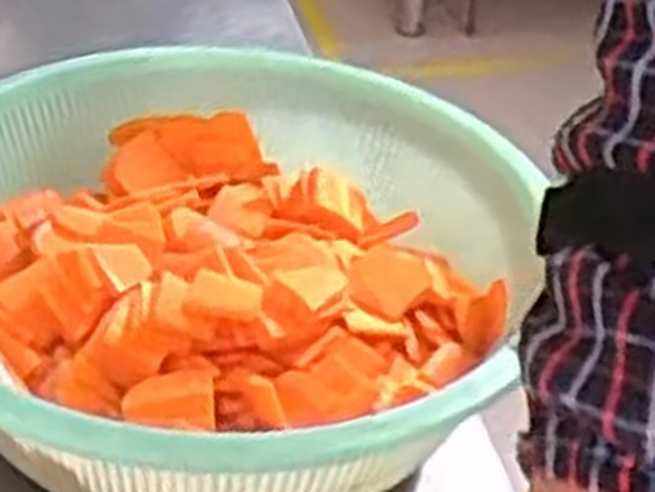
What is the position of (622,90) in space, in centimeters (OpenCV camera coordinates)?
(7.8, -4.2, 36.6)

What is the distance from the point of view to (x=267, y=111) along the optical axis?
2.705 ft

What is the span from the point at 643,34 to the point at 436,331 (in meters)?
0.35

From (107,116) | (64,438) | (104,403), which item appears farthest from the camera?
(107,116)

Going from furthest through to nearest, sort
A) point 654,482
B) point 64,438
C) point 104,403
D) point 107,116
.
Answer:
point 107,116 → point 104,403 → point 64,438 → point 654,482

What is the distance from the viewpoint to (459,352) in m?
0.70

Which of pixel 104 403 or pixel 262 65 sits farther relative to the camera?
pixel 262 65

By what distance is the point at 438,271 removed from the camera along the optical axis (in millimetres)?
729

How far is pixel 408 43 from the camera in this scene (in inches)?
111.94

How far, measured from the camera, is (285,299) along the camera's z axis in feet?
2.13

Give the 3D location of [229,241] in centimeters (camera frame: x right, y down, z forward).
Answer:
(-5.2, -0.2, 70.5)

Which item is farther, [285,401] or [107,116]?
[107,116]

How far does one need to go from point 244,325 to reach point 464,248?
187 millimetres

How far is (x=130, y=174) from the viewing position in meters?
0.79

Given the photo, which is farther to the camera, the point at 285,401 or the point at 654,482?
the point at 285,401

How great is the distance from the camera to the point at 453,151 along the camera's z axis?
78.7 cm

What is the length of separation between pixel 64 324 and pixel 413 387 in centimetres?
17.3

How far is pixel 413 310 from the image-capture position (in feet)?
2.31

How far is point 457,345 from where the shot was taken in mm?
700

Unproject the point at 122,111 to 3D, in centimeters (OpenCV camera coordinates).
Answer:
(-12.5, -8.2, 80.9)

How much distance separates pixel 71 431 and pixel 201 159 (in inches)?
12.12

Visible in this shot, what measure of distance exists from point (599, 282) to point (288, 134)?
0.49 meters
